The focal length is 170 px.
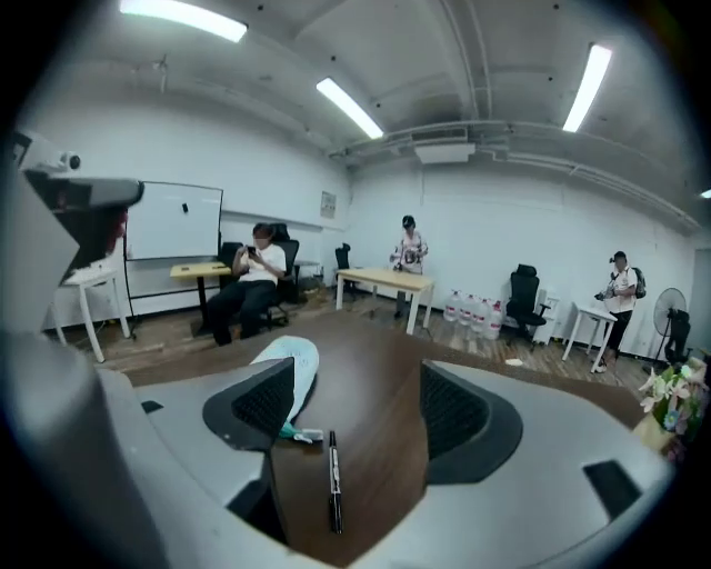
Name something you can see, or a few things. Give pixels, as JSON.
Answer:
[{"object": "teal pen", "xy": [298, 436]}, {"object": "light teal pencil pouch", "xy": [304, 360]}, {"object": "black pen", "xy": [334, 480]}]

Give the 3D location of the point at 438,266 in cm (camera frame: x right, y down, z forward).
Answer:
(157.5, -28.5, 299.5)

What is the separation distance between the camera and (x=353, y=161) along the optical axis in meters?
3.55

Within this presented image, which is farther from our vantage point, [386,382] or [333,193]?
[333,193]

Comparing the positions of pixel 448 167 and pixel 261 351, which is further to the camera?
pixel 448 167

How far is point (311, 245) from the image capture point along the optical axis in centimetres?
349.0

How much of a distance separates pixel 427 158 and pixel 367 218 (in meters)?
1.81

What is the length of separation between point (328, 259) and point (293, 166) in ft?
6.95

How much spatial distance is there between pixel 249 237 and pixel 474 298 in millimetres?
3842

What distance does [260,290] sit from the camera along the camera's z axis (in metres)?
1.33

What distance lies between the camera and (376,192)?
361.2 centimetres

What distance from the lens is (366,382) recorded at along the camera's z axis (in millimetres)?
324

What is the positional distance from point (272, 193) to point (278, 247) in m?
1.51

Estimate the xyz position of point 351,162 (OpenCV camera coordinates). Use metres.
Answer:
(-0.088, -2.896, 3.620)

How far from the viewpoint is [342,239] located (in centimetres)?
419.6

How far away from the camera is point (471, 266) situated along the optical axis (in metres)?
2.63

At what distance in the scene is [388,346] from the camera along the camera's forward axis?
18.79 inches

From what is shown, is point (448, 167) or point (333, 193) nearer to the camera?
point (448, 167)
